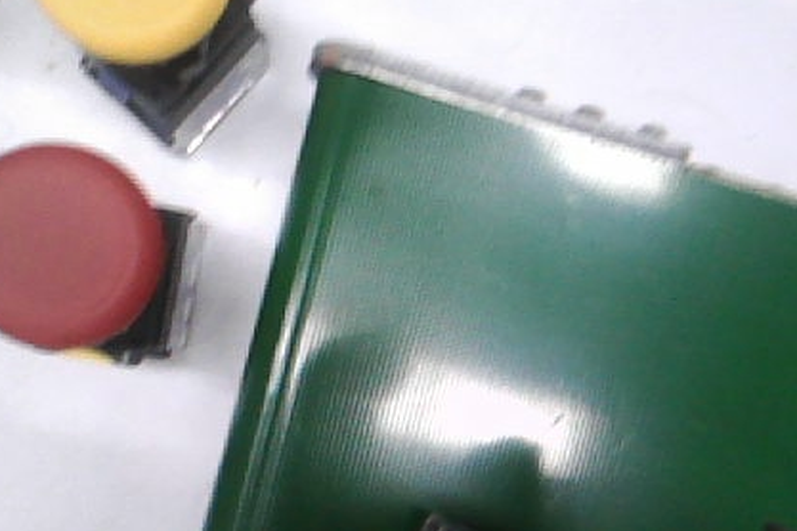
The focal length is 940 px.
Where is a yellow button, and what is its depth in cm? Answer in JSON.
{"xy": [130, 20], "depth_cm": 18.1}
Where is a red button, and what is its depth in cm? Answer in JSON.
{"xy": [58, 249], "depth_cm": 17.9}
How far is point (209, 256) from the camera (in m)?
0.25
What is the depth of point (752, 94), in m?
0.28
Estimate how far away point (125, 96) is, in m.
0.22
